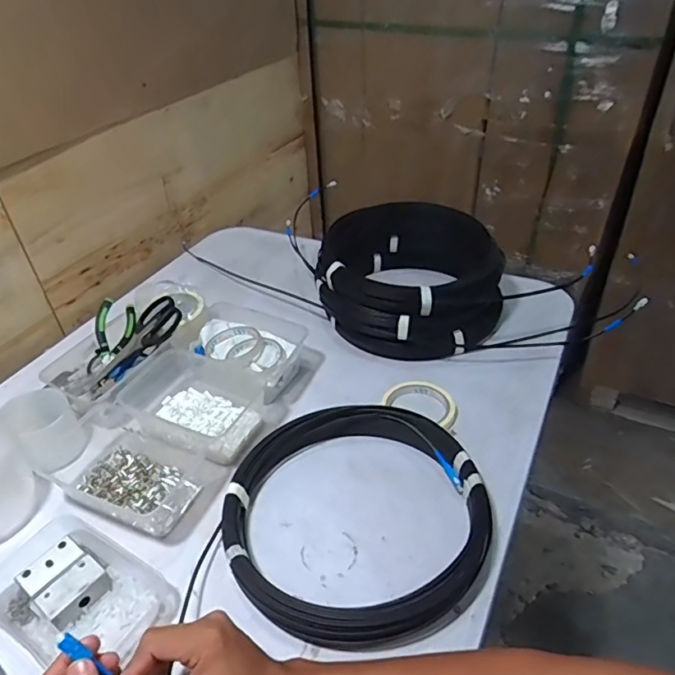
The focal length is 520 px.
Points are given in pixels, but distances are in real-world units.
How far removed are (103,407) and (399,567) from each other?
424 millimetres

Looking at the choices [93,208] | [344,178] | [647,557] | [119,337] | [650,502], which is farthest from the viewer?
[344,178]

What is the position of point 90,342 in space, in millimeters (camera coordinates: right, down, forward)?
(-360, 8, 739)

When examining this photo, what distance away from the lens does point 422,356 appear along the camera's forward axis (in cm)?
75.3

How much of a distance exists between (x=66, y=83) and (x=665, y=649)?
1.620 m

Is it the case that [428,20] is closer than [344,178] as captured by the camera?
Yes

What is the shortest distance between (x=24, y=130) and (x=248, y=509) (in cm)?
74.0

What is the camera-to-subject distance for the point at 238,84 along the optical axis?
121.3cm

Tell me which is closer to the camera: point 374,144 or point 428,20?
point 428,20

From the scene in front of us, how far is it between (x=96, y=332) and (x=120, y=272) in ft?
1.319

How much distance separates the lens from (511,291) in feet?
3.061

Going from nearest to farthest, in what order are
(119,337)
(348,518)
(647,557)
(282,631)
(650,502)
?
(282,631)
(348,518)
(119,337)
(647,557)
(650,502)

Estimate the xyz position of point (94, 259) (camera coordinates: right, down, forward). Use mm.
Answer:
(-491, -156, 1035)

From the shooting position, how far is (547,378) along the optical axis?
2.425ft

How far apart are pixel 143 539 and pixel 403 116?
126.6 centimetres

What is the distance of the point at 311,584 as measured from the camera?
20.00 inches

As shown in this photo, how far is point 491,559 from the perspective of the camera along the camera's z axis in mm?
511

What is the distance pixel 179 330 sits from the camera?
0.773 m

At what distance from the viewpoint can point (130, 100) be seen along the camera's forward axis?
3.339ft

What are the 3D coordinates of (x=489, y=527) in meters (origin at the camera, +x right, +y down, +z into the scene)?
(0.155, 0.195, 0.525)

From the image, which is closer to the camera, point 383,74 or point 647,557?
point 647,557

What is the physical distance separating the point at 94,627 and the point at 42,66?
34.28 inches

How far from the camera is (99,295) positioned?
3.465 feet
